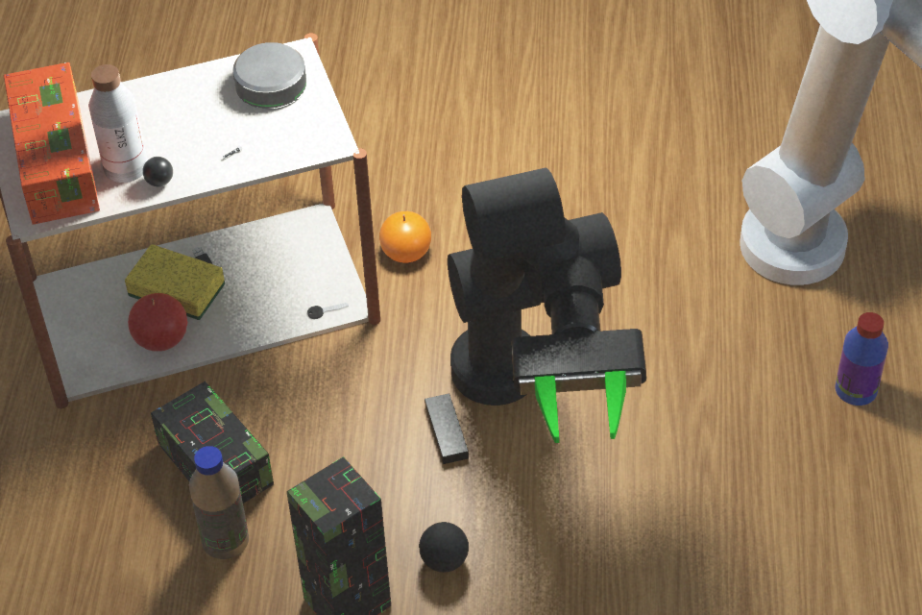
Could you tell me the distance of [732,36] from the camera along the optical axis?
2742 mm

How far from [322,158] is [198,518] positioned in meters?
0.433

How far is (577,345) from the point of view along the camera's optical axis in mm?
1991

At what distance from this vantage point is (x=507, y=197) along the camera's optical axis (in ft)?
6.515

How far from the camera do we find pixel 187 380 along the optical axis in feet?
7.727

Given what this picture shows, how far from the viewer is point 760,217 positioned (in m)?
2.394

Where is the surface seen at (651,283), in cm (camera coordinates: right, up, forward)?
(24.5, 3.0, 244.0)

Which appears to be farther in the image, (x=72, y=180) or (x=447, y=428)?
(x=447, y=428)

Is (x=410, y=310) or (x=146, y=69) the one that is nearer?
(x=410, y=310)

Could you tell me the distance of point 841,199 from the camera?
236.7 cm

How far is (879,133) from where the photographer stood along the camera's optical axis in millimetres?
2607

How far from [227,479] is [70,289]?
1.558ft

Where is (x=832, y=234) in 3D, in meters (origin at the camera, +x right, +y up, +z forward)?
(0.477, 0.093, 2.440)

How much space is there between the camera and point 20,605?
84.64 inches

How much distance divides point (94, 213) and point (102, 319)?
1.011 ft

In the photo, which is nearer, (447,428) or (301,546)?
(301,546)

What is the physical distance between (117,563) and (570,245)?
64.2cm
